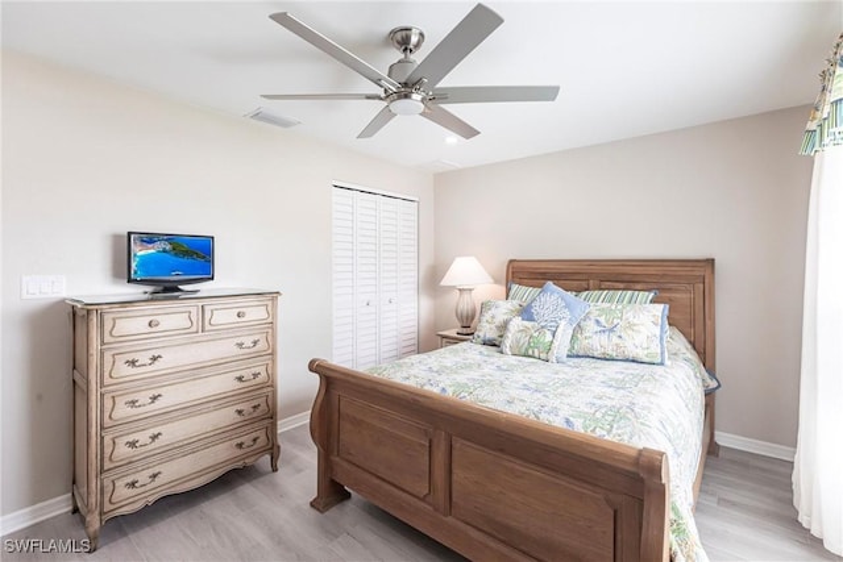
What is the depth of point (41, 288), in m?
2.123
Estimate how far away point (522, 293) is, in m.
3.500
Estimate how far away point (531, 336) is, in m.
2.648
